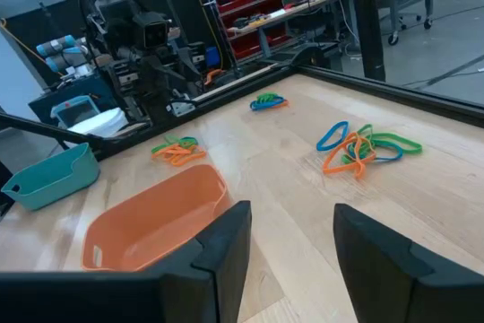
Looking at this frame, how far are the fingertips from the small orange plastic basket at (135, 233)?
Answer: 0.311 metres.
